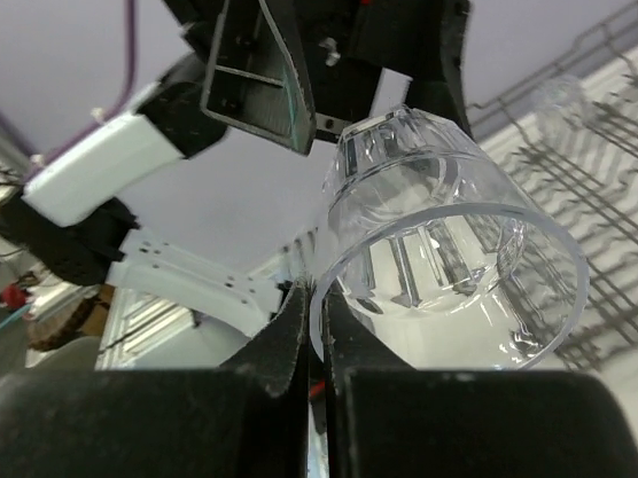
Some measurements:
The picture puts the surface at x=586, y=31 at a depth of 74.6 cm.
The distance between the lens and the surface at x=85, y=162 is 39.3 cm.
In this photo, of the surface at x=446, y=59 and the surface at x=296, y=120, the more distant one is the surface at x=446, y=59.
Along the camera's viewing axis, the surface at x=335, y=100 is 25.6 cm out.
